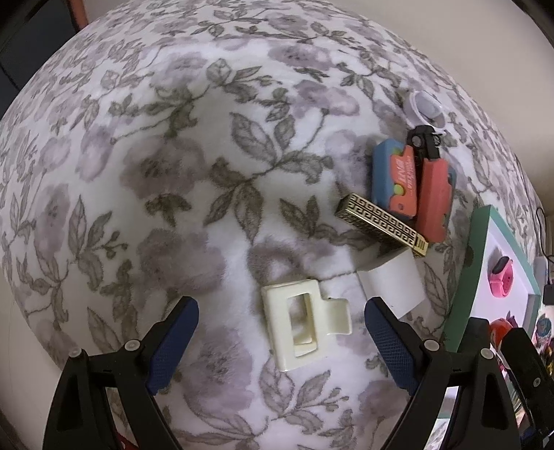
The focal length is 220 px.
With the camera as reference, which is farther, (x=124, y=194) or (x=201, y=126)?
(x=201, y=126)

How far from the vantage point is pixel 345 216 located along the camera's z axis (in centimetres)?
15.6

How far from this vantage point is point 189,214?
0.489ft

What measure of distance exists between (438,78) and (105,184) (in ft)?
1.640

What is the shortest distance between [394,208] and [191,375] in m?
0.193

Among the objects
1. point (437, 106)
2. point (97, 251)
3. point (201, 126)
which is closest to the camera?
point (97, 251)

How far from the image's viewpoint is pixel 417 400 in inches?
1.54

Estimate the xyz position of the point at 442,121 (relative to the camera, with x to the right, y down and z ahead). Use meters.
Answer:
(0.196, -0.129, 0.191)

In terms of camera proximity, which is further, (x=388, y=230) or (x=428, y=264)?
(x=428, y=264)

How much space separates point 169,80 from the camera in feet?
0.570

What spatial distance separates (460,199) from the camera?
0.193m

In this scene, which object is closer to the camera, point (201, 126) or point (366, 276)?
point (366, 276)

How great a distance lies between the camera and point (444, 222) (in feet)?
0.500

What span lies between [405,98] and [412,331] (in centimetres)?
25.1

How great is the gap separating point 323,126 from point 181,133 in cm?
12.1

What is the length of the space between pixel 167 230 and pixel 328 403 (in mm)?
179

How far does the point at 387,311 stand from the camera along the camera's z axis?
9.1 cm

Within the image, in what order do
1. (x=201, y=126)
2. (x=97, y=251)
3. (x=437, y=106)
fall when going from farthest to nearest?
(x=437, y=106), (x=201, y=126), (x=97, y=251)

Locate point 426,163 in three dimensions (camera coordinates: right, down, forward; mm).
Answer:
(123, -53, 150)

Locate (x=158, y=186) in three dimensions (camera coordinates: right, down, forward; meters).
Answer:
(-0.089, -0.030, 0.150)

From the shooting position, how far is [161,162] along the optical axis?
0.154 meters

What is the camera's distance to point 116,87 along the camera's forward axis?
0.166 m

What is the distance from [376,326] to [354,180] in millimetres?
119
